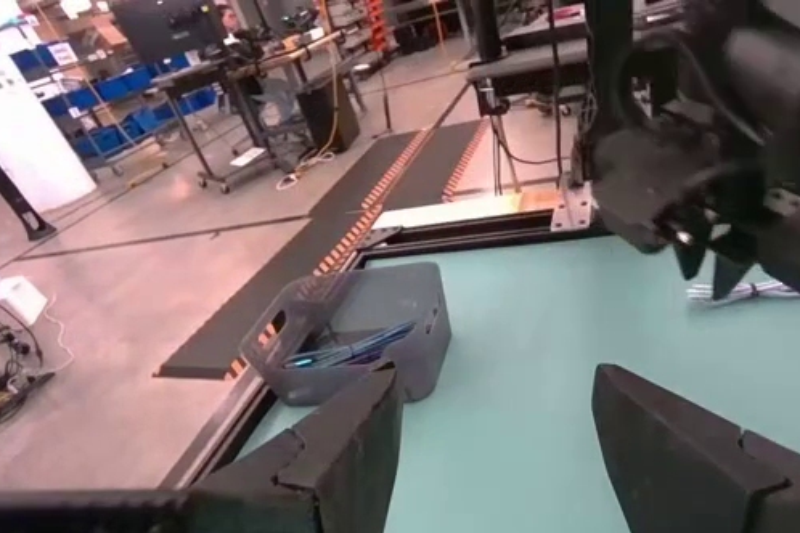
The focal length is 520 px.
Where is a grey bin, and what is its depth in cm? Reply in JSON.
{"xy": [342, 305], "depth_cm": 67.2}
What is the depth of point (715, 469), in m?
0.066
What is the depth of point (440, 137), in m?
3.940
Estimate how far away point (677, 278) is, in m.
0.570
